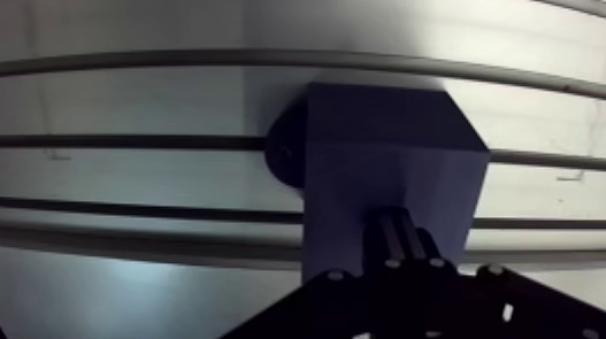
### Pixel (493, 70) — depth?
22.4 centimeters

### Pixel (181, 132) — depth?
24.3 centimeters

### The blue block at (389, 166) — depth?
17.1 centimeters

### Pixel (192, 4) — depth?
20.6 centimeters

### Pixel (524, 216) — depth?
26.6 centimeters

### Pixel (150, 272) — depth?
28.2 centimeters

